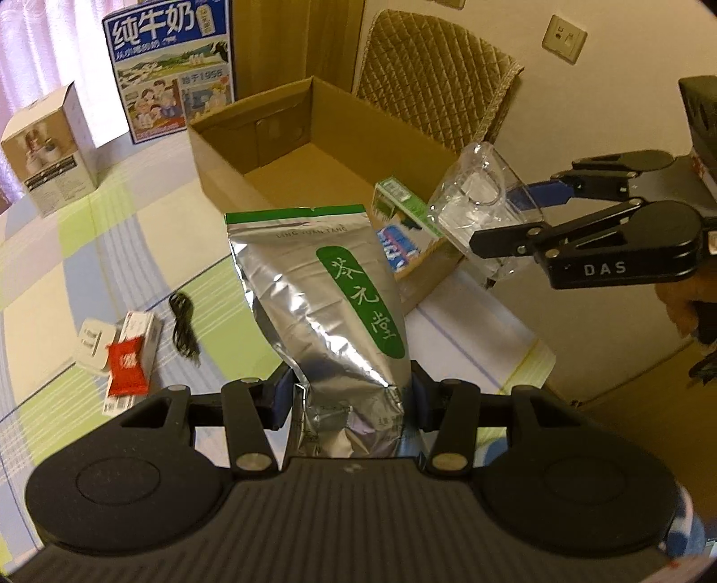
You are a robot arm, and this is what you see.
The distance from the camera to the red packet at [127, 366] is 27.1 cm.
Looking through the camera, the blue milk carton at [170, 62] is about 41.7 cm away.
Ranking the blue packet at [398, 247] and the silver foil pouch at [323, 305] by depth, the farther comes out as the blue packet.
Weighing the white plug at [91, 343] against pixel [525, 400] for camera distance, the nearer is pixel [525, 400].
